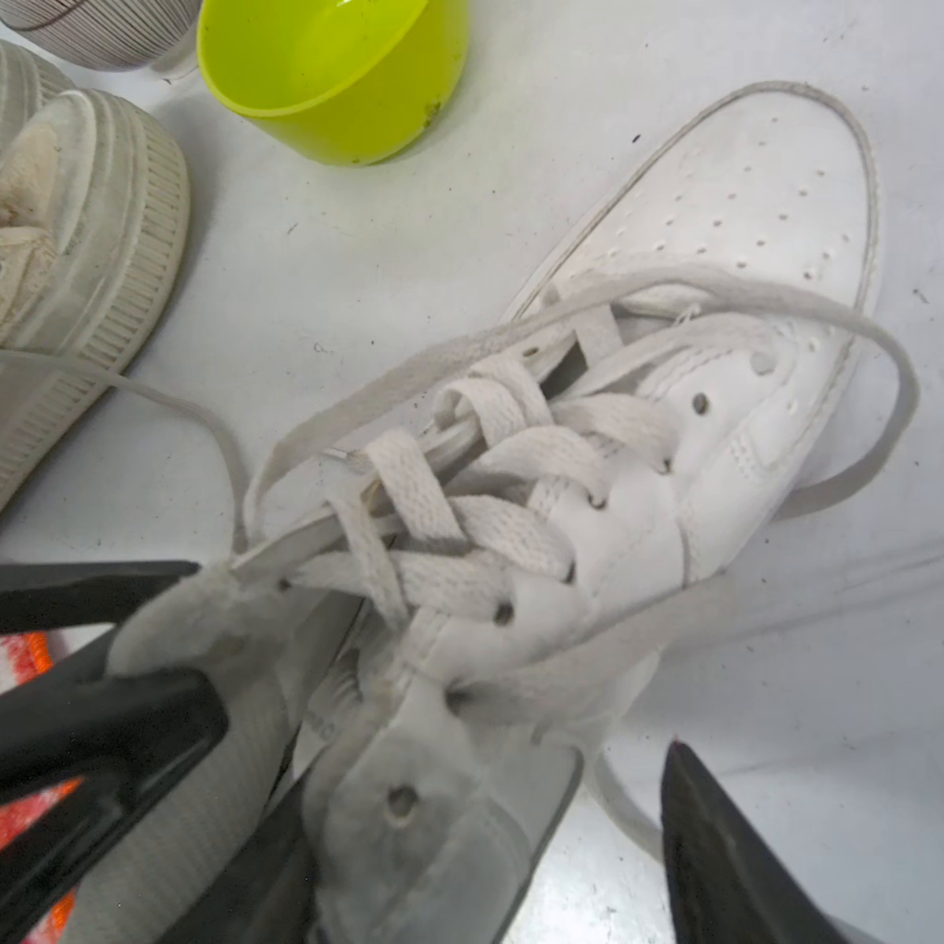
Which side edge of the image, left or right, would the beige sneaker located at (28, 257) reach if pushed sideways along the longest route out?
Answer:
right
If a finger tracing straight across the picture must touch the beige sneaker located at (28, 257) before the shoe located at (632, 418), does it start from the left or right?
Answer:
left
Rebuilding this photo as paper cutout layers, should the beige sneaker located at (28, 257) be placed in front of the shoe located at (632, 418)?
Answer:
no
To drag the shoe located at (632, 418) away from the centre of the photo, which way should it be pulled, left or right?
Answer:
right
